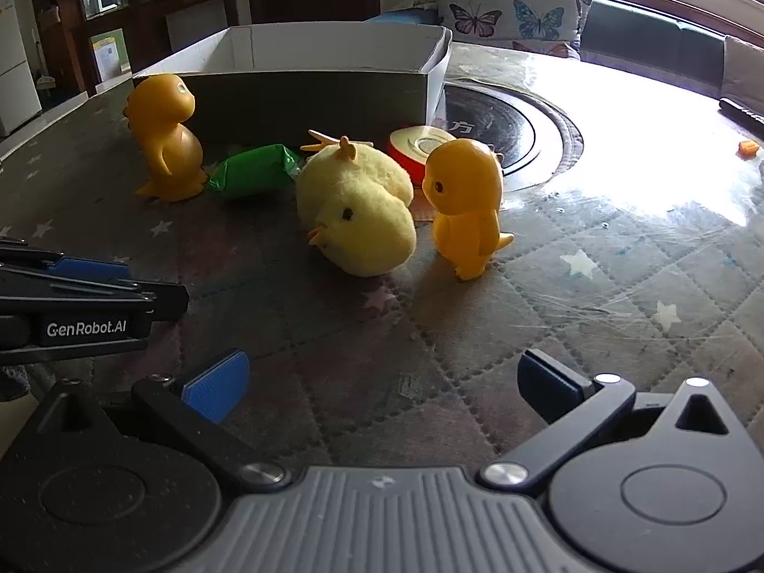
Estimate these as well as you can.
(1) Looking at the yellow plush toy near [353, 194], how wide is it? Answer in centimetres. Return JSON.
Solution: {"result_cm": 6.3}
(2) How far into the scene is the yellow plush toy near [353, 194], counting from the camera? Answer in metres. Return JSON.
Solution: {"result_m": 0.194}
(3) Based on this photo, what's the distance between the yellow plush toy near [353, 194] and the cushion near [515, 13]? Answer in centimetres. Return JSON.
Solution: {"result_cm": 160.7}
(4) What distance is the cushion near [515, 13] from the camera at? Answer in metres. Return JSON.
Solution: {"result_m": 1.392}
